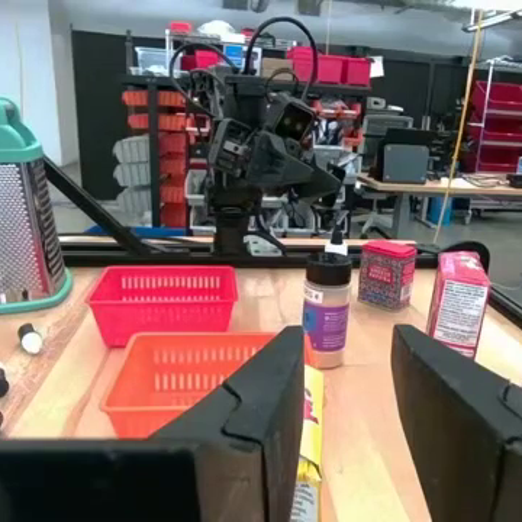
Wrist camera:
Is the orange bin at pixel column 177, row 364 less than 40 centimeters away from the gripper tips or not? Reply YES or NO.
YES.
